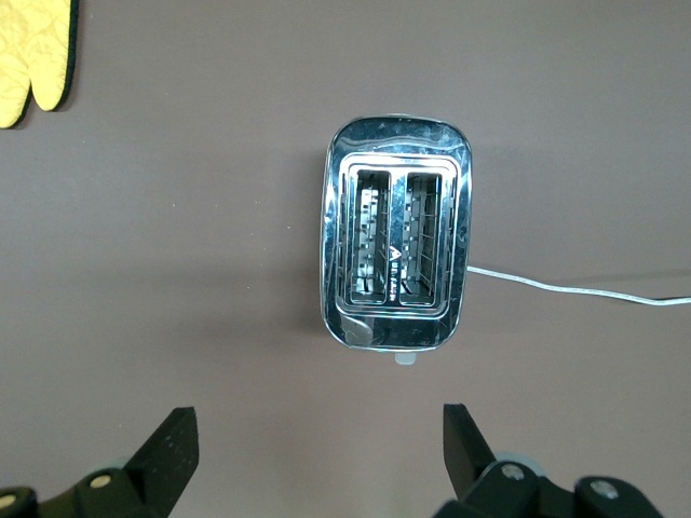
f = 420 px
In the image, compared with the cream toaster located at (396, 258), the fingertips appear lower.
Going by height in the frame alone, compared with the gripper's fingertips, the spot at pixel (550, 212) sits higher.
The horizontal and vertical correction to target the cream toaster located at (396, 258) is 64 mm to the right and 31 mm up.
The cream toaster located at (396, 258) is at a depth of 432 mm.
